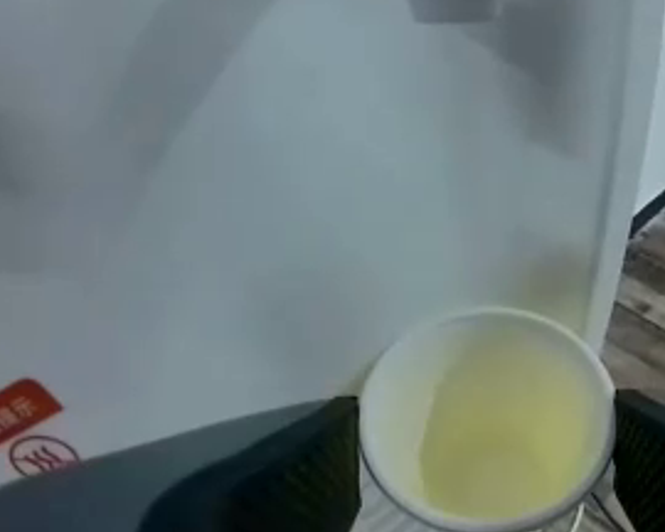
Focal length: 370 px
Is the camera more than 6.5 cm away from the spot at column 488, row 129?
[A] No
[B] Yes
Answer:
B
how far is it the spot at column 506, row 60 to the spot at column 565, row 387
[A] 8.7 cm
[B] 2.2 cm
[C] 4.3 cm
Answer:
A
I want to know how far the spot at column 412, row 289 is from the camera.
[A] 5.1 cm
[B] 10.2 cm
[C] 20.4 cm
Answer:
B
